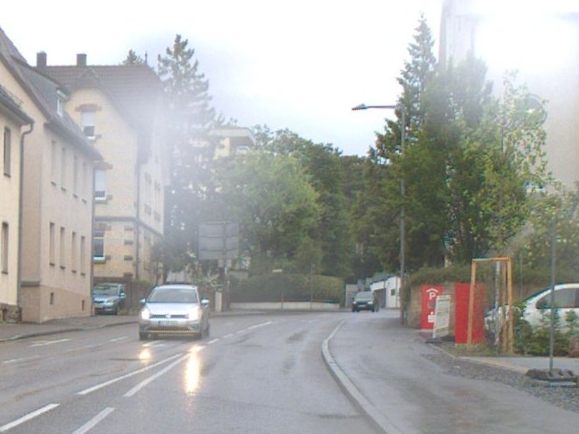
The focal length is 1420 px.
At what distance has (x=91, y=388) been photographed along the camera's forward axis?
1893 centimetres

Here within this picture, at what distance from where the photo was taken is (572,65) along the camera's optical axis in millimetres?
52678

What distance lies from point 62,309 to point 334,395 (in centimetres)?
3648

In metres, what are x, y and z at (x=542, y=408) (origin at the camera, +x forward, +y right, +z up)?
(16.87, 2.90, -2.12)

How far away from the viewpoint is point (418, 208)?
51.9 m

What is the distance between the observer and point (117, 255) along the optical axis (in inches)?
2907

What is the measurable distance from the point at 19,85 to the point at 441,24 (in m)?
20.3

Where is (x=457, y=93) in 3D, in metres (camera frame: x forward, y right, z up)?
(50.44, 5.74, 4.07)

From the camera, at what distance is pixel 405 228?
62092 millimetres

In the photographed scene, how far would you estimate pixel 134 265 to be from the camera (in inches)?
2924

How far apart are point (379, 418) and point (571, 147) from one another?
3770 cm

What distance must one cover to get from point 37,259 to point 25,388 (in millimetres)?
33090

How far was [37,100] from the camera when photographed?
51.9 metres

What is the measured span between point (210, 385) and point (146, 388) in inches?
58.3

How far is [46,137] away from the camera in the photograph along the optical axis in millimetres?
52129

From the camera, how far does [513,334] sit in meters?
30.7

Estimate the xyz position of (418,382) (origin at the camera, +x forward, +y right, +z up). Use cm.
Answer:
(2091, 184, -229)
